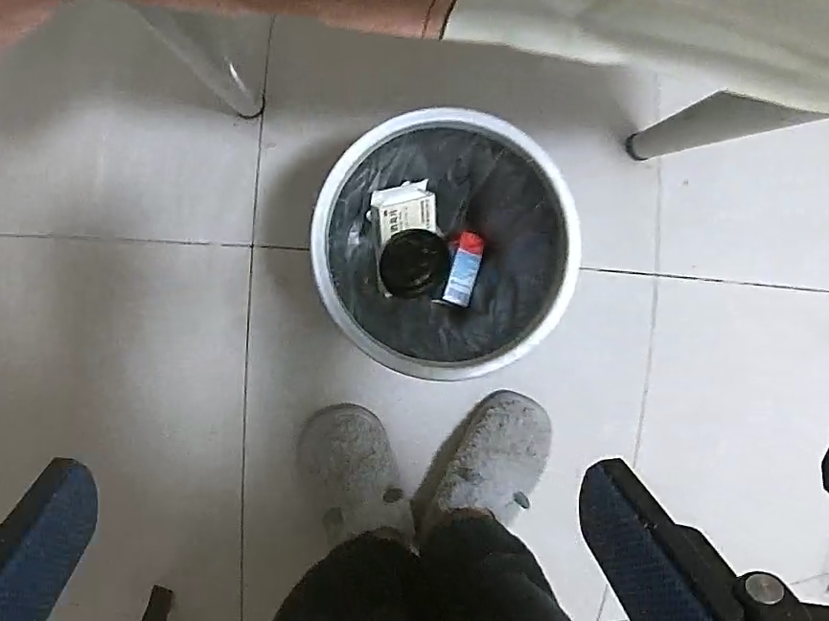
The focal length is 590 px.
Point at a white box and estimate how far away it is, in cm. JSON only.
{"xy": [404, 209], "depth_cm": 69.0}
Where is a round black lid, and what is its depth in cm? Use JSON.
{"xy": [412, 264], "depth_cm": 70.1}
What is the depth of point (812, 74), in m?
0.258
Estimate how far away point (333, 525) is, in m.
0.737
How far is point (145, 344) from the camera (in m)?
0.779
